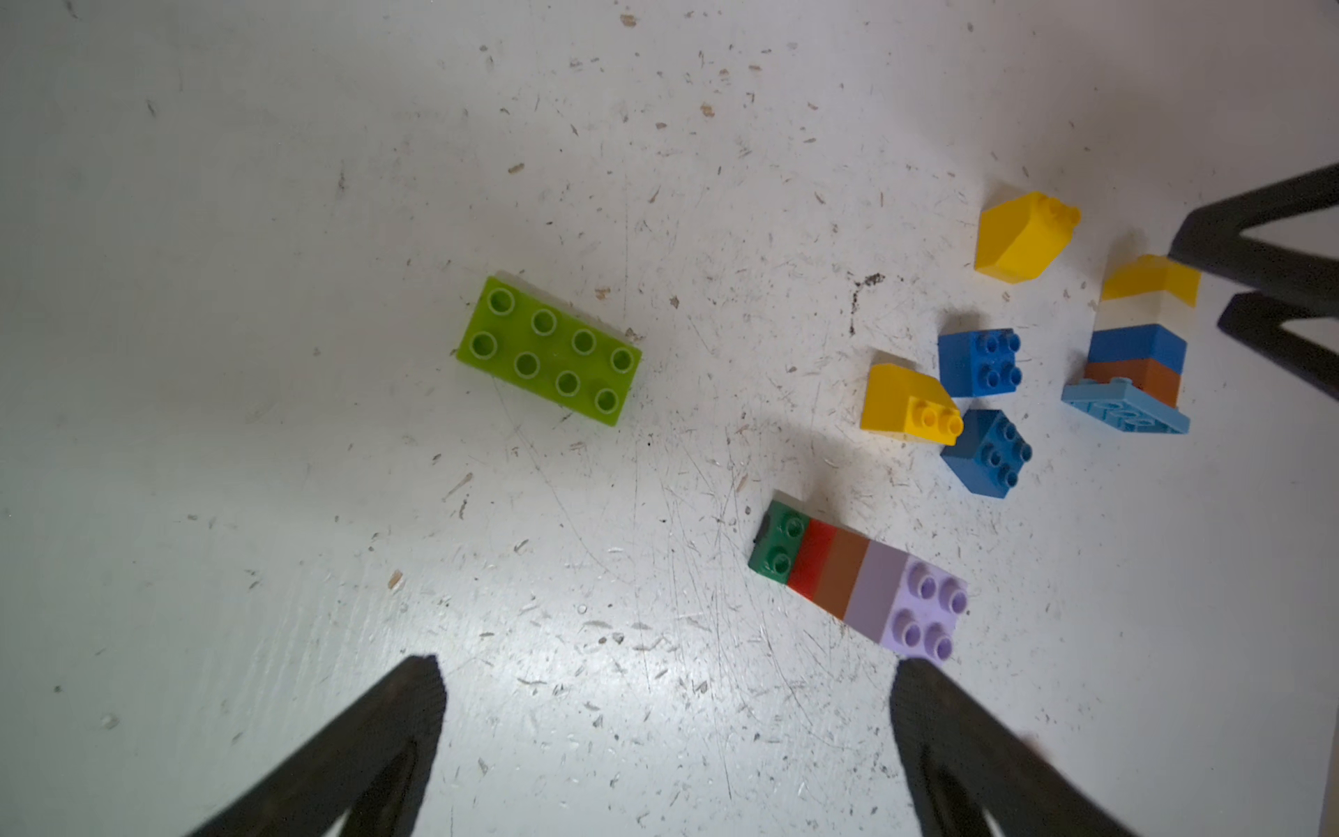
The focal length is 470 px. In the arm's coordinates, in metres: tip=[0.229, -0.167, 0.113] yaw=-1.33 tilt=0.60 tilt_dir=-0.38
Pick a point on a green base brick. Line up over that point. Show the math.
Green base brick: pixel (527, 344)
Where the gripper would land: (575, 554)
Error right in the picture ≈ -0.020 m
Error up in the picture ≈ 0.078 m
Picture right, in the arm's axes = (cos(yaw), sin(yaw)) = (cos(-1.33), sin(-1.33)) = (0.238, -0.971)
Picture up, in the arm's axes = (-sin(yaw), cos(yaw)) = (0.971, 0.238)
Move = error right × picture right + error up × picture up = -0.020 × (0.238, -0.971) + 0.078 × (0.971, 0.238) = (0.071, 0.038) m
Target = tip + move = (0.229, -0.167) + (0.071, 0.038) = (0.300, -0.129) m
Length of the move = √(0.071² + 0.038²) = 0.081 m
Lined up already (within 0.02 m)? 0.081 ≥ 0.02, so no
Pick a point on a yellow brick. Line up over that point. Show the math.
Yellow brick: pixel (1025, 234)
Where the gripper would land: (575, 554)
Error right in the picture ≈ 0.223 m
Error up in the picture ≈ 0.139 m
Picture right, in the arm's axes = (cos(yaw), sin(yaw)) = (cos(-1.33), sin(-1.33)) = (0.238, -0.971)
Picture up, in the arm's axes = (-sin(yaw), cos(yaw)) = (0.971, 0.238)
Move = error right × picture right + error up × picture up = 0.223 × (0.238, -0.971) + 0.139 × (0.971, 0.238) = (0.188, -0.183) m
Target = tip + move = (0.229, -0.167) + (0.188, -0.183) = (0.417, -0.350) m
Length of the move = √(0.188² + (-0.183)²) = 0.262 m
Lined up already (within 0.02 m)? 0.262 ≥ 0.02, so no
